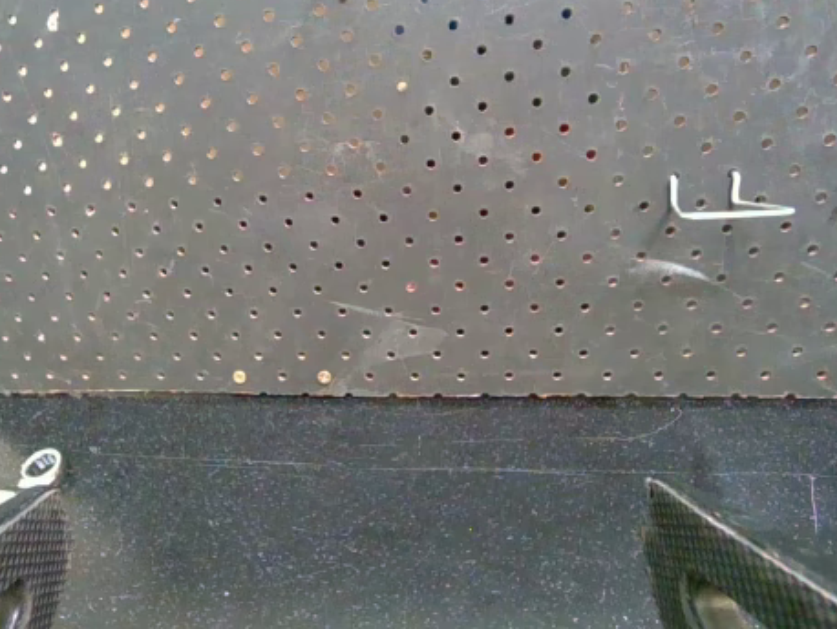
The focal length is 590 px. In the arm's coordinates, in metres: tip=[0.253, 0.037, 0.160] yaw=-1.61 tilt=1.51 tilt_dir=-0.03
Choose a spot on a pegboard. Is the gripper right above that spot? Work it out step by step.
Pegboard: pixel (265, 187)
Going straight down, the gripper lands: below the image
Offset right in the image ≈ -0.058 m
Offset up in the image ≈ 0.236 m
Image right, in the arm's axes = (cos(yaw), sin(yaw)) = (cos(-1.61), sin(-1.61)) = (-0.039, -0.999)
Image up, in the arm's axes = (-sin(yaw), cos(yaw)) = (0.999, -0.039)
Move = offset right × image right + offset up × image up = -0.058 × (-0.039, -0.999) + 0.236 × (0.999, -0.039) = (0.238, 0.049) m
Goal = tip + move = (0.253, 0.037) + (0.238, 0.049) = (0.491, 0.086) m
Length of the move = √(0.238² + 0.049²) = 0.243 m
Lined up (within 0.02 m)? 0.243 ≥ 0.02, so no
